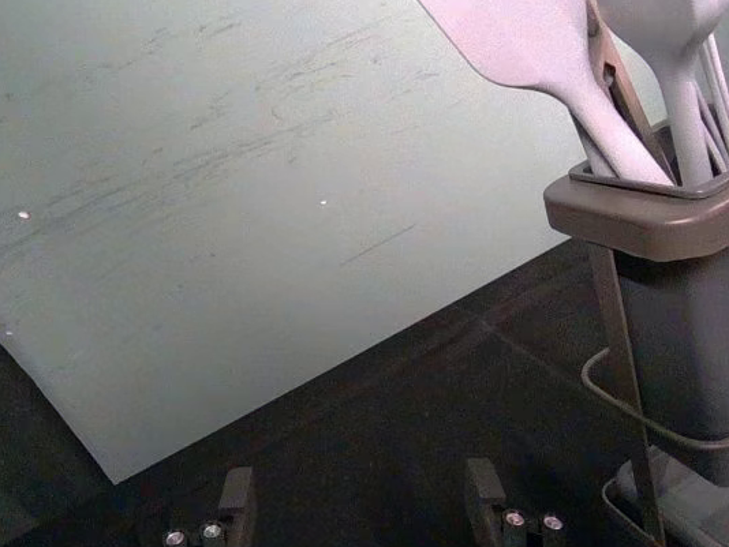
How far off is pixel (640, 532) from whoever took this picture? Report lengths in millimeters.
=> 365 millimeters
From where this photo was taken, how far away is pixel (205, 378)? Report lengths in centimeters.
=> 72 centimeters
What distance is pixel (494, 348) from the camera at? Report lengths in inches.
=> 22 inches
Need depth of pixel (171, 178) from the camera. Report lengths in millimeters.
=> 629 millimeters
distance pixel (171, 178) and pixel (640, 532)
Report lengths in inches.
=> 22 inches
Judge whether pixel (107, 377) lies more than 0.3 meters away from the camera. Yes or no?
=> yes
